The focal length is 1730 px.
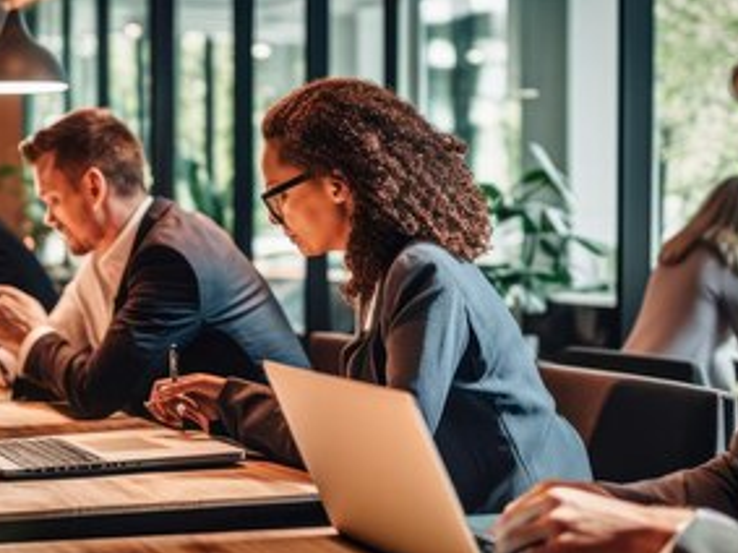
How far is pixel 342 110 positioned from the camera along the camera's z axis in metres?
2.98

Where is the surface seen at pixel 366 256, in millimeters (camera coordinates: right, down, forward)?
(-4, -33, 2920)

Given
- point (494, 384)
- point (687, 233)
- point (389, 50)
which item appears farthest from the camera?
point (389, 50)

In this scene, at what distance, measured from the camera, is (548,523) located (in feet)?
5.91

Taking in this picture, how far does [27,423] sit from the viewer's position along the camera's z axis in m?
3.50

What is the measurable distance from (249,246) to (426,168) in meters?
5.85

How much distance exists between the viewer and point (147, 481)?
272 centimetres

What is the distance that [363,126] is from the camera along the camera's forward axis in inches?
117

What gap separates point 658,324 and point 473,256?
86.0 inches

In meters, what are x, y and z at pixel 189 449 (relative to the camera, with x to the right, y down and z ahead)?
(-0.31, 0.30, 3.00)

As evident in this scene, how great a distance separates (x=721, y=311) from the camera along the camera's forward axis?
504 cm

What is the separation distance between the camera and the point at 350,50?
7862mm

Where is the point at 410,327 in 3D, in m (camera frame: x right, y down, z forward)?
(0.06, 0.08, 2.62)

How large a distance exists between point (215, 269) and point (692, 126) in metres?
2.40

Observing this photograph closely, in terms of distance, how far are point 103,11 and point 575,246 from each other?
671 cm

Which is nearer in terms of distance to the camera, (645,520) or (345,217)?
(645,520)

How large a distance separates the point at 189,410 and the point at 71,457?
39cm

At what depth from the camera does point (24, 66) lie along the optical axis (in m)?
5.07

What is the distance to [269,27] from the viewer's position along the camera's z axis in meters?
8.82

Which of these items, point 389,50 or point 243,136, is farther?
point 243,136

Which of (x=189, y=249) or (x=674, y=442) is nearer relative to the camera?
(x=674, y=442)

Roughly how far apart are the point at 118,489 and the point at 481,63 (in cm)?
501

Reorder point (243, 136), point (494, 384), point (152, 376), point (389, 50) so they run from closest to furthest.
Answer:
point (494, 384)
point (152, 376)
point (389, 50)
point (243, 136)
